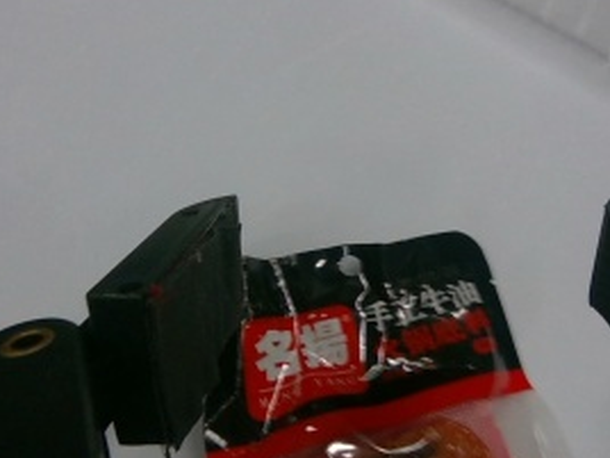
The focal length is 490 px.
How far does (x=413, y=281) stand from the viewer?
18.4cm

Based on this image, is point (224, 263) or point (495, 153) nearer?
point (224, 263)

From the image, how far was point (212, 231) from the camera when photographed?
88 mm

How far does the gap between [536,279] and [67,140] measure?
216mm

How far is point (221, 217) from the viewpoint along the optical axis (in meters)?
0.093

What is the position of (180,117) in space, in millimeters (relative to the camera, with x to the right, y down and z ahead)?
(-59, -54, 245)

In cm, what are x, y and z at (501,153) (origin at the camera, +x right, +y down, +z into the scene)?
(10.0, -3.8, 24.0)

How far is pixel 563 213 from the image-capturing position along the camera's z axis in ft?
0.724

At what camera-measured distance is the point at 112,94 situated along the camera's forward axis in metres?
0.252

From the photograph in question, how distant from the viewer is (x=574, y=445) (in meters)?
0.166

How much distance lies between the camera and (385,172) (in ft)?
0.758

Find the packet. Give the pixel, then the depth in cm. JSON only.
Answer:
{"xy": [369, 358], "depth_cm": 16.7}

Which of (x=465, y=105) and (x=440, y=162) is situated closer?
(x=440, y=162)

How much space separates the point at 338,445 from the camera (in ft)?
0.503

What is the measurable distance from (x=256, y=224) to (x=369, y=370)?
0.081 meters

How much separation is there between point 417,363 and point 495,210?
0.091 meters

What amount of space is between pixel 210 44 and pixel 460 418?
0.744ft

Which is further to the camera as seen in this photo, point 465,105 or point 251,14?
point 251,14
